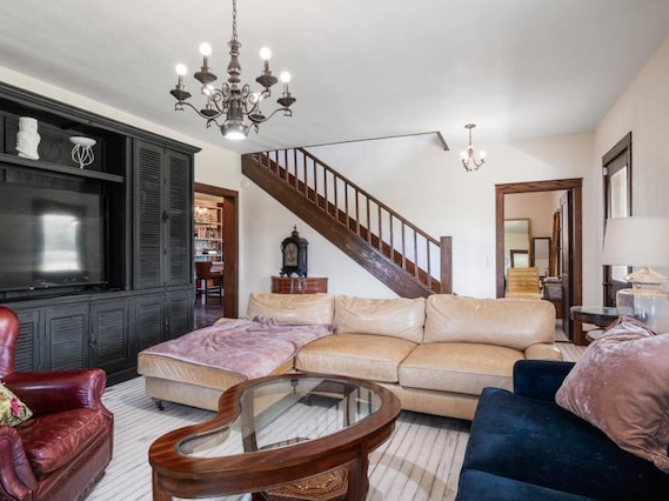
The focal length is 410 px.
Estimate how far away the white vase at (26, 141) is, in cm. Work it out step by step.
Edges: (30, 117), (27, 158)
Real size ≈ 33.9 cm
Size in pixels = √((30 - 27)² + (158 - 117)²) = 41 px
Distance from the camera = focal length × real size / size in pixels = 410 × 33.9 / 41 = 339.0 cm
